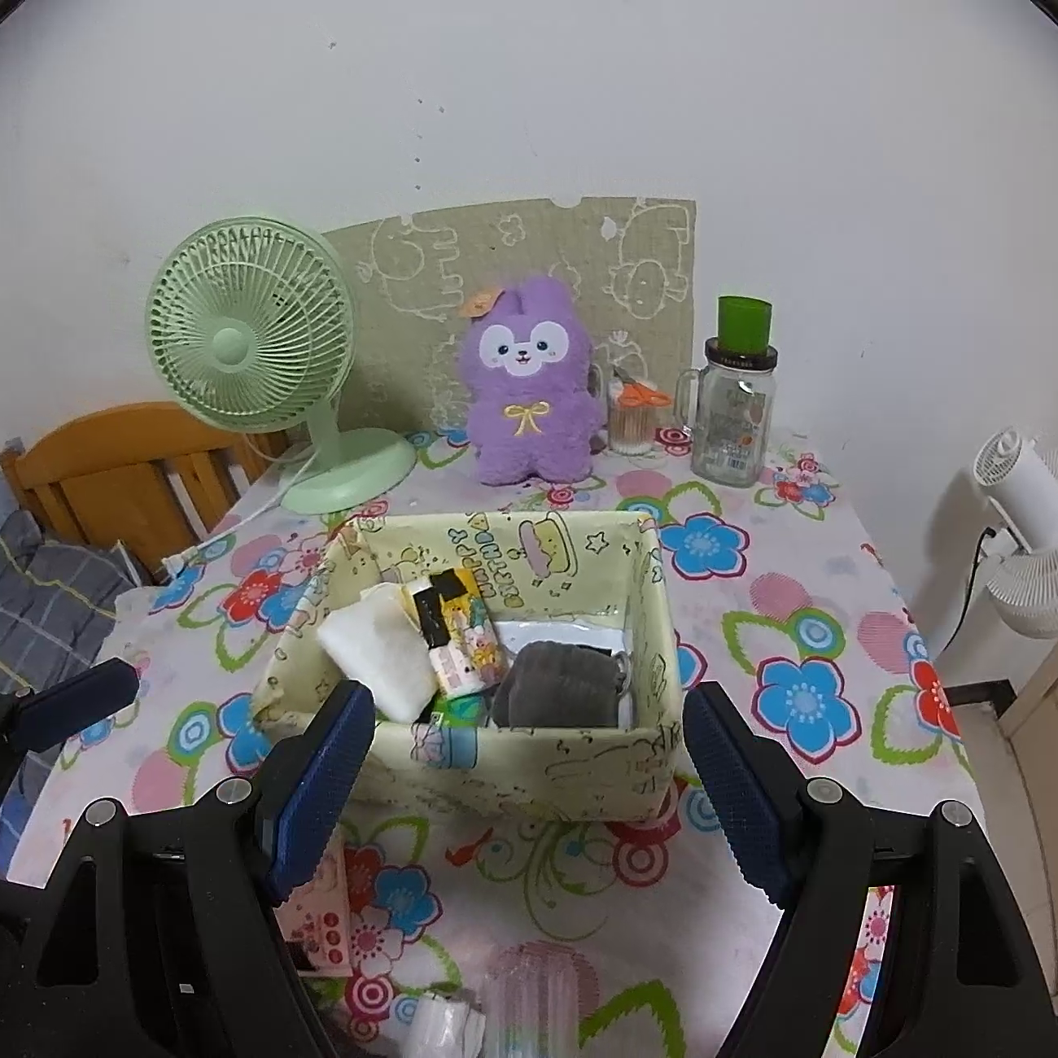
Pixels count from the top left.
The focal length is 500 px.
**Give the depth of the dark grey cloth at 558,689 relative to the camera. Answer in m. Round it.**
Looks like 0.26m.

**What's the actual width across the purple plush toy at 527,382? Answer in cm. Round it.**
Somewhere near 12cm.

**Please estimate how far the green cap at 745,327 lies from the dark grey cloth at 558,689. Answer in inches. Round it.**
Roughly 14in.

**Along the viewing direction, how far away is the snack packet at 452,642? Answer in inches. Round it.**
Its depth is about 11in.

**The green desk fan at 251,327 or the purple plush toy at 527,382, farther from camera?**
The purple plush toy is farther.

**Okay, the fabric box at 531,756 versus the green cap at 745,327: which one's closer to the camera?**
The nearer one is the fabric box.

